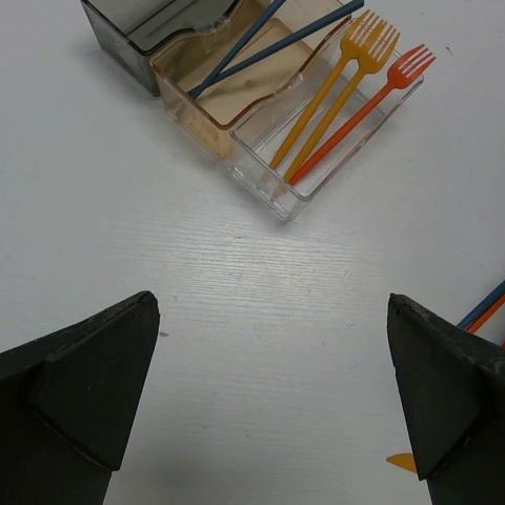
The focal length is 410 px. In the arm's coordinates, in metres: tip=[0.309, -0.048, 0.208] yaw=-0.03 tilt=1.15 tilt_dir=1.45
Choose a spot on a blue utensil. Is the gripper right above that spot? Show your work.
Blue utensil: at (310, 26)
Where the gripper would land: (232, 337)
Gap right in the image ≈ 0.052 m
Gap up in the image ≈ 0.255 m
Image right, in the arm's axes = (cos(yaw), sin(yaw)) = (cos(-0.03), sin(-0.03)) = (1.000, -0.030)
Image up, in the arm's axes = (-sin(yaw), cos(yaw)) = (0.030, 1.000)
Move = gap right × image right + gap up × image up = 0.052 × (1.000, -0.030) + 0.255 × (0.030, 1.000) = (0.060, 0.253) m
New position = tip + move = (0.309, -0.048) + (0.060, 0.253) = (0.369, 0.205) m
Distance to move = √(0.060² + 0.253²) = 0.260 m
Lined up (within 0.02 m)? 0.260 ≥ 0.02, so no
